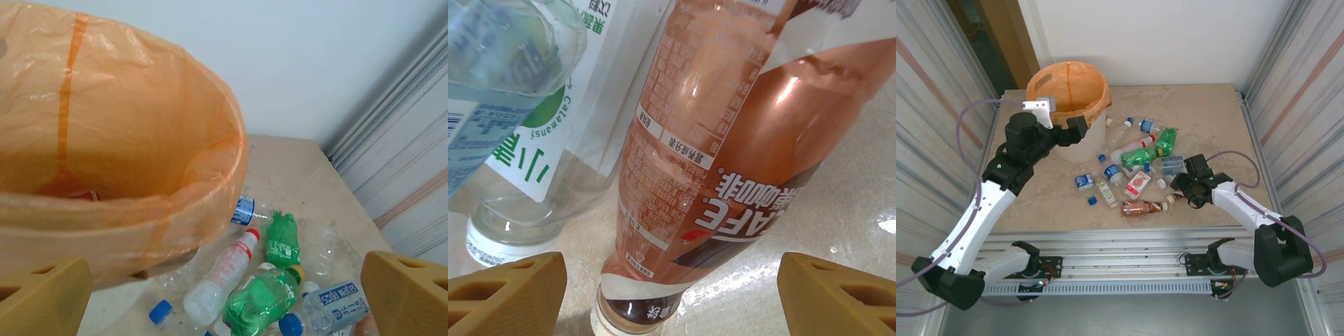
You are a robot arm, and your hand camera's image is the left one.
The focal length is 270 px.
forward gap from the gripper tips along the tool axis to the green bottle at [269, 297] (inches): 7
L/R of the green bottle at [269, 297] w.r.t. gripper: right
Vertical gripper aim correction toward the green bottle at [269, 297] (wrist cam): down
